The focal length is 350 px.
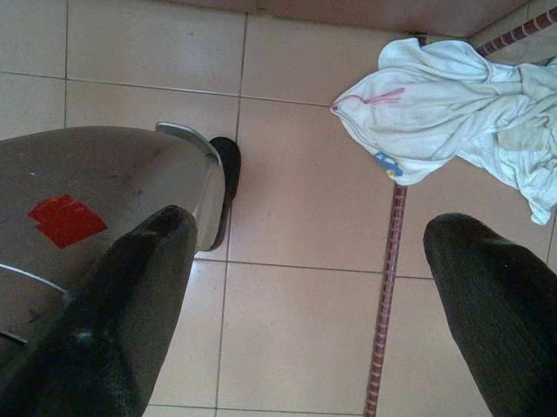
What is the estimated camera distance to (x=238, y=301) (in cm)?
67.5

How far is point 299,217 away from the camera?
0.657 metres

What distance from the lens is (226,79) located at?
2.014ft

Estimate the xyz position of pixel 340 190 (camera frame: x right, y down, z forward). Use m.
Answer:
(0.118, -0.023, 0.652)

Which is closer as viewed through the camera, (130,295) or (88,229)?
(130,295)

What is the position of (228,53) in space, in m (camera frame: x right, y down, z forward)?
(-0.086, -0.260, 0.608)

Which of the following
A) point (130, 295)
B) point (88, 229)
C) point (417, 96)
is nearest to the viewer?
point (130, 295)

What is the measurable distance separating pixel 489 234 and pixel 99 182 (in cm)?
12.0

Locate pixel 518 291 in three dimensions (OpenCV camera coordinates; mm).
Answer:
(44, 16, 63)

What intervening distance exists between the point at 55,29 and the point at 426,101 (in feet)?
2.096

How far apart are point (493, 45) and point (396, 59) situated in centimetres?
14.5

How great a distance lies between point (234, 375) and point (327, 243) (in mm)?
327

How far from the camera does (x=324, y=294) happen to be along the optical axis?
2.240ft

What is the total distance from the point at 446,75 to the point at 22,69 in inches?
28.24

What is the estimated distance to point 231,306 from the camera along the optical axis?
0.676m

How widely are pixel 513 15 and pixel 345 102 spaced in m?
0.259

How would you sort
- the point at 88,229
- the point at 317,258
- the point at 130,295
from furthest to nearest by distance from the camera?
the point at 317,258, the point at 88,229, the point at 130,295

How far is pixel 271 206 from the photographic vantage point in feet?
2.133

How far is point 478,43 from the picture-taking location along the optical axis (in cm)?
56.9

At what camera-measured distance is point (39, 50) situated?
586 mm

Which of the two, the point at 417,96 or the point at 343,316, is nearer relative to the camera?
the point at 417,96

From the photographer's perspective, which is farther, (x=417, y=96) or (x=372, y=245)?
(x=372, y=245)

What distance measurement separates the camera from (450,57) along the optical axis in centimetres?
58.9
